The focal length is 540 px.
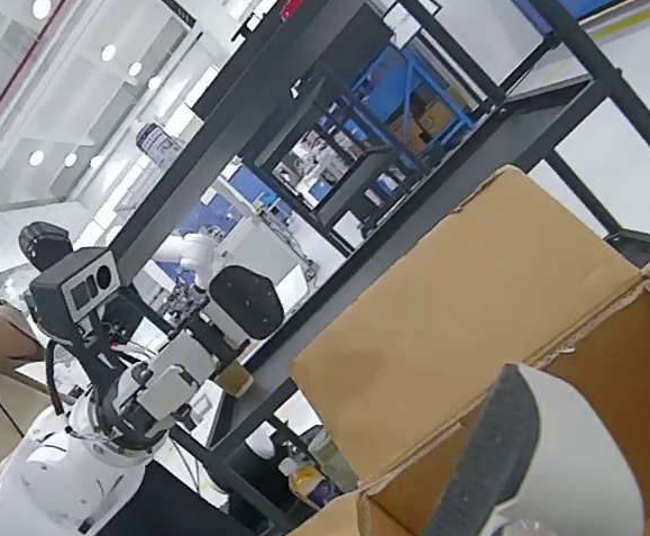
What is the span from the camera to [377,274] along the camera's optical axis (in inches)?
33.09

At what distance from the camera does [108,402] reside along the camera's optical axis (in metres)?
0.38

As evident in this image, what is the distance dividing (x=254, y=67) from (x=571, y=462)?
722mm

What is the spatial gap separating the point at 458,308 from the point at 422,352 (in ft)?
0.13

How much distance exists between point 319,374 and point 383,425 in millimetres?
66

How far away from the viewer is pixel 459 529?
8.1cm

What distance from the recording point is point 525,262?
39.0 centimetres

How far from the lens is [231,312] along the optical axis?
39.2 centimetres

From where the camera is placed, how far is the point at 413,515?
0.39 meters

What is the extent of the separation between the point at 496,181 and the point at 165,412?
0.29 m

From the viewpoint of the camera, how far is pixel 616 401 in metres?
0.37

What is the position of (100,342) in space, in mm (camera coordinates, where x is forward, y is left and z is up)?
(398, 175, -60)

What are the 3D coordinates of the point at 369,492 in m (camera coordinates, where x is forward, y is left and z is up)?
(0.391, -0.032, -0.168)

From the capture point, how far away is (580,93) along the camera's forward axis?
746 mm

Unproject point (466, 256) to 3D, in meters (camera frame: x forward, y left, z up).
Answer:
(0.408, -0.098, 0.004)

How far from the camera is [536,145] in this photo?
753 millimetres
